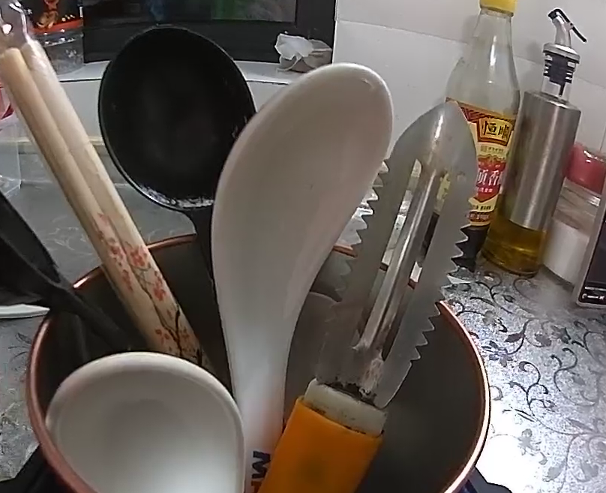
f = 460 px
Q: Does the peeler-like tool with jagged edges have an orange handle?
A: Yes, its handle is orange.
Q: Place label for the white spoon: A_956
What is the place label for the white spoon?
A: A_956
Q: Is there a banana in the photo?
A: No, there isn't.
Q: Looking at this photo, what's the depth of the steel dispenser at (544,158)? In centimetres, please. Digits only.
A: 37.6
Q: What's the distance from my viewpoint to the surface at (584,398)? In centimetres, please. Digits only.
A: 27.7
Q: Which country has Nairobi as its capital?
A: Kenya
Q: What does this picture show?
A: It shows a pot holding kitchen utensils on a counter with a floral pattern, with bottles standing behind it.
